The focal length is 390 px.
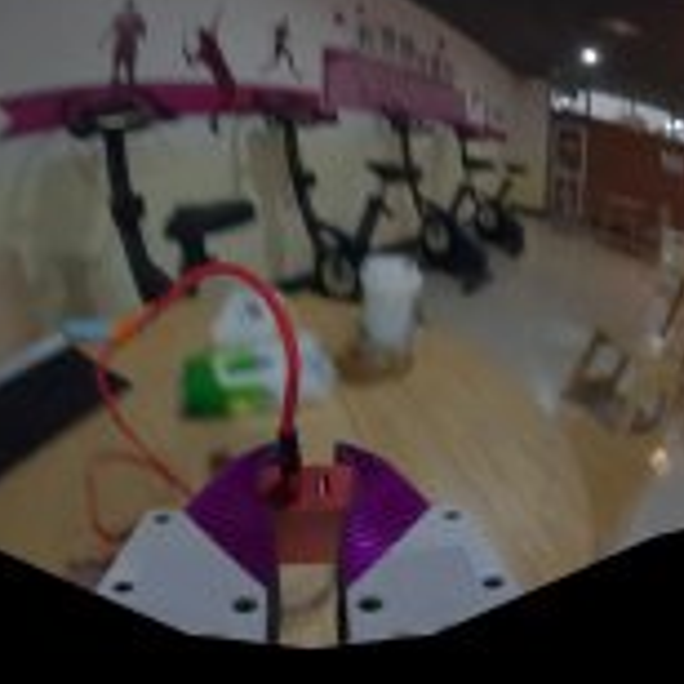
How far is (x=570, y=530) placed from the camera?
0.319 m

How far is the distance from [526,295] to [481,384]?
290.9cm

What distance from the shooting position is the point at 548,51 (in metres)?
3.638

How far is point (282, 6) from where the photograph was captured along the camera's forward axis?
5.910ft

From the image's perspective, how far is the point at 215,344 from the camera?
0.608m

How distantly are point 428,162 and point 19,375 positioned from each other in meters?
4.159

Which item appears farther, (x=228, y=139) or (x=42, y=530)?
(x=228, y=139)

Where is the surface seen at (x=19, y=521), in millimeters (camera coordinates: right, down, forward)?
(-335, 212, 267)

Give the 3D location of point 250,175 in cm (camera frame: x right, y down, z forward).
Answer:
(-56.8, -104.6, 224.7)

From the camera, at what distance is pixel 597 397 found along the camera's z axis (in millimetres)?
1707

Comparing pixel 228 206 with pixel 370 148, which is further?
pixel 370 148

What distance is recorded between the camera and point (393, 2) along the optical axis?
2.499 m

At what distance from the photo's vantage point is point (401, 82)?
118.05 inches

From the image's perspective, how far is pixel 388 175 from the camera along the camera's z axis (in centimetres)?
176.6

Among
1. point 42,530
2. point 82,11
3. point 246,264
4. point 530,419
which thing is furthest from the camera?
point 246,264

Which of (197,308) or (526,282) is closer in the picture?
(197,308)

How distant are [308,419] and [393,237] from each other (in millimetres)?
3428

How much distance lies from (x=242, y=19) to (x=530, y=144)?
6.034 meters

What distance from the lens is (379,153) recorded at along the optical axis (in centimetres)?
313.4

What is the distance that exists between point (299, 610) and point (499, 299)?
3.069 m

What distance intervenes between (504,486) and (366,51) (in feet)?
10.852

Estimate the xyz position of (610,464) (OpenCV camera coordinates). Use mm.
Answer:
(716, 347, 800)

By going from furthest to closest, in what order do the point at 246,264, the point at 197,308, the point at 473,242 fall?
1. the point at 473,242
2. the point at 246,264
3. the point at 197,308
